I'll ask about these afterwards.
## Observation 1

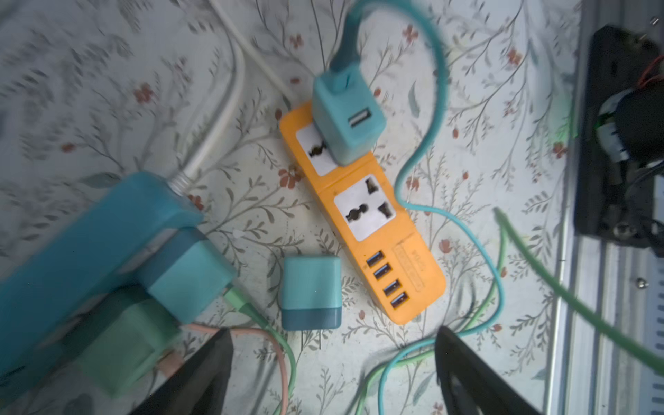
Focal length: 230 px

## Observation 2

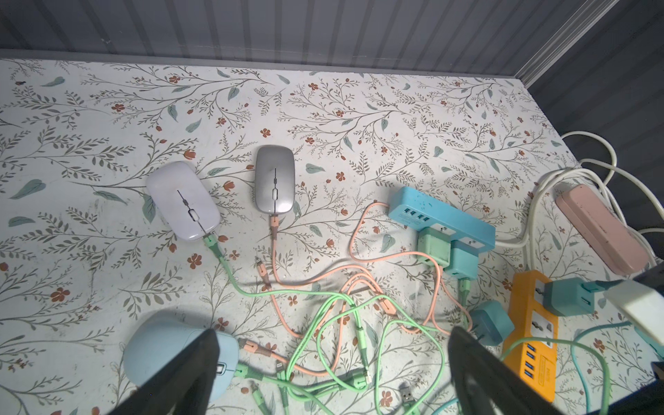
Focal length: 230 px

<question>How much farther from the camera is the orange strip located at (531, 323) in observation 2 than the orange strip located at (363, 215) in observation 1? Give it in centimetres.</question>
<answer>16.0 cm</answer>
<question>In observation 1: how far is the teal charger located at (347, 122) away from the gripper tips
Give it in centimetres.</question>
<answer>Approximately 9.3 cm</answer>
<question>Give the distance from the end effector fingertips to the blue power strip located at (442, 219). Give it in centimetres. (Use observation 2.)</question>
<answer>Approximately 28.6 cm</answer>
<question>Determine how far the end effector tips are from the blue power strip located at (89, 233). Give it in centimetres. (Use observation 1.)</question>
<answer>Approximately 13.4 cm</answer>
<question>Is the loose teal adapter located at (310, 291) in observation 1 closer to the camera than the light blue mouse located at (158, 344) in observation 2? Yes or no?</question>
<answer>Yes</answer>
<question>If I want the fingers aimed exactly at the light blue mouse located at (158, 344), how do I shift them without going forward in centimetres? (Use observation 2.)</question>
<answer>16.4 cm to the left; 12.0 cm down</answer>
